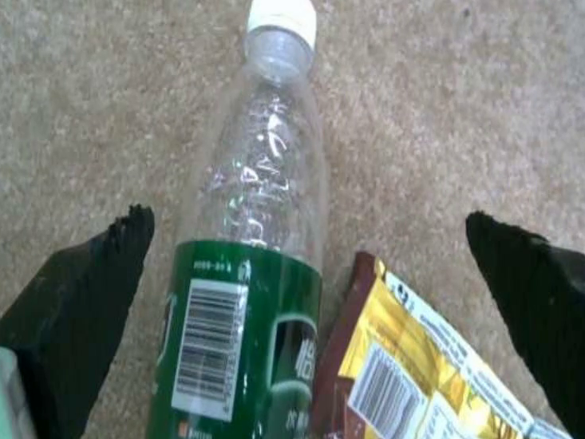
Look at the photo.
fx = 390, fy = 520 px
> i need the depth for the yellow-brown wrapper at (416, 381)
19.1 cm
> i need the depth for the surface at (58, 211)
17.1 cm
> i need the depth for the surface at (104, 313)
9.1 cm
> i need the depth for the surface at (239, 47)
20.5 cm
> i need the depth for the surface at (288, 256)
13.4 cm
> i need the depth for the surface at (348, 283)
20.3 cm
